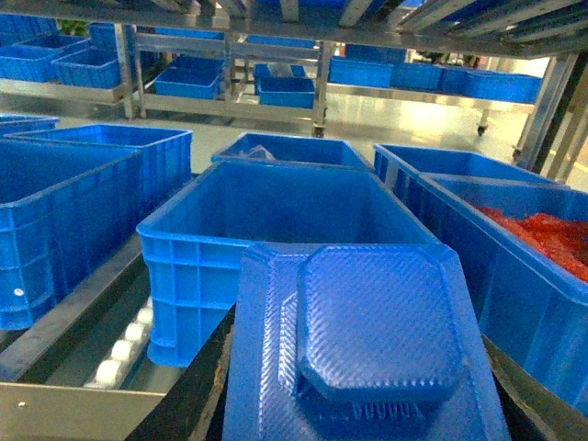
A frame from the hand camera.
Report the depth value at the surface at (222, 418). [cm]
Answer: 6.3
Need depth of the surface at (231, 351) from the camera. [cm]
Answer: 6.7
Distance of the surface at (199, 245) relative to the surface at (152, 229) (cm)?
Answer: 6.1
